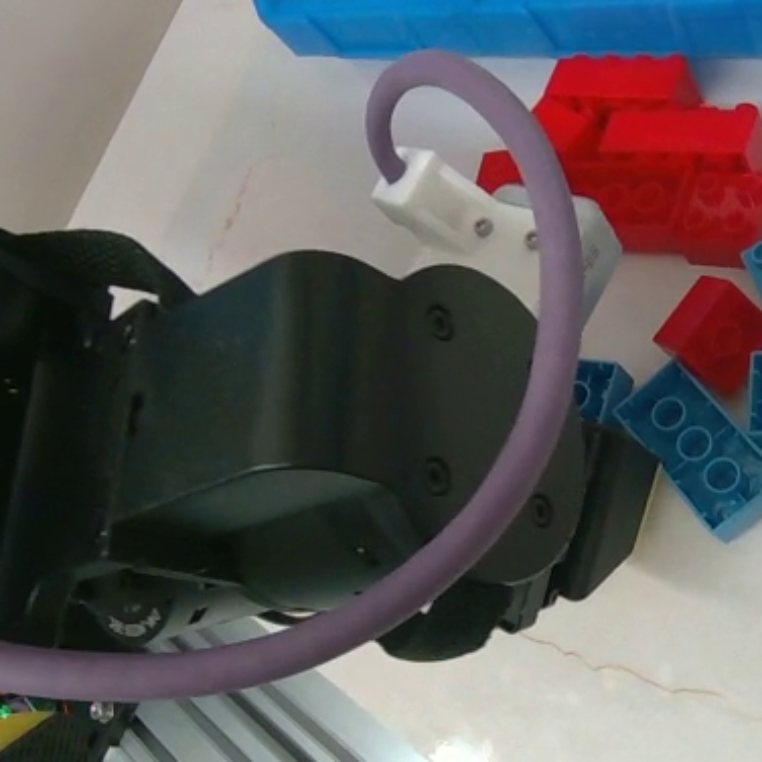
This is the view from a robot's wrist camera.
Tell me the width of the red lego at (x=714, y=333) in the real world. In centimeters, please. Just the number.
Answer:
3
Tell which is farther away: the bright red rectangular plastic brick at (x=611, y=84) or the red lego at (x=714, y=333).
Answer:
bright red rectangular plastic brick
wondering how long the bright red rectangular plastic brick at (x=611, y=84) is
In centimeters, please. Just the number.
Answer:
7
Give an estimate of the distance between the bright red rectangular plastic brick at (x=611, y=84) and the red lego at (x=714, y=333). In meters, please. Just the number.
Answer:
0.13
